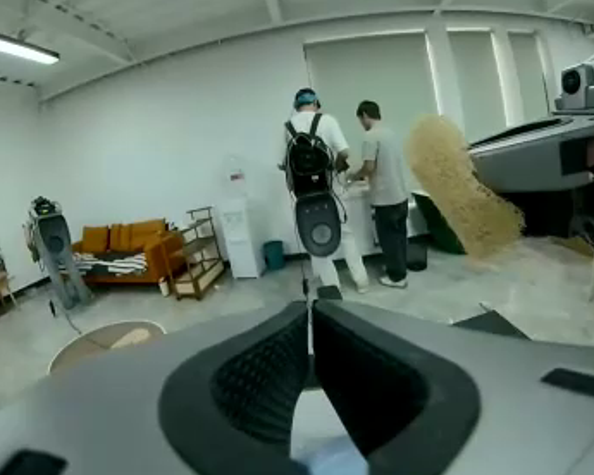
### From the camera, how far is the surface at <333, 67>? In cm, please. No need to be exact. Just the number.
255

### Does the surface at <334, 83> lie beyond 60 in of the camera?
Yep.

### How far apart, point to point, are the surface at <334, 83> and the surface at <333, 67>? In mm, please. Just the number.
192

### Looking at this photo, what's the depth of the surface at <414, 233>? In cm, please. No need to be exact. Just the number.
280

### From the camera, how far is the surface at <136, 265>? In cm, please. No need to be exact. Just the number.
255

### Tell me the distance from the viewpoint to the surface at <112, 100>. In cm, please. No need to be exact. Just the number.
261

